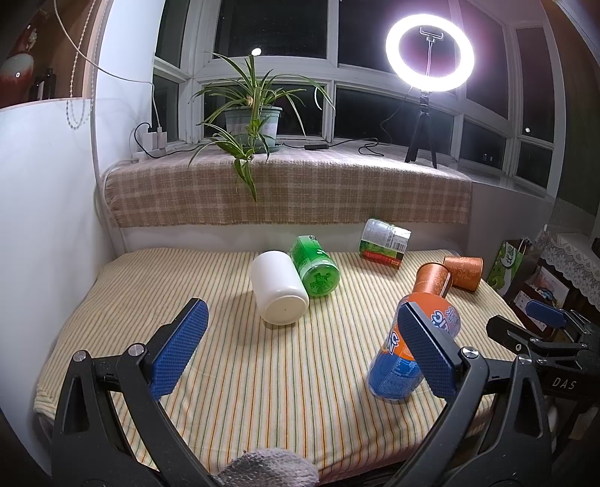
With scissors working up from the picture's bottom, which of the white cup or the potted plant do they reach first? The white cup
If y increases upward from the bottom of the image, is the y of the white cup minus the y of the potted plant negative or positive? Negative
